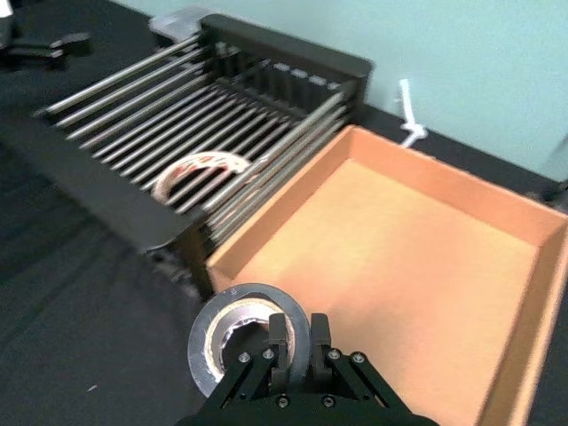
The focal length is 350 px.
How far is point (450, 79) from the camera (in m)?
0.362
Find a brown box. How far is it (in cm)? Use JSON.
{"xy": [435, 268], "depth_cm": 27.7}
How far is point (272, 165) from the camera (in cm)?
26.7
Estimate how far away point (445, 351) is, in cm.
23.6
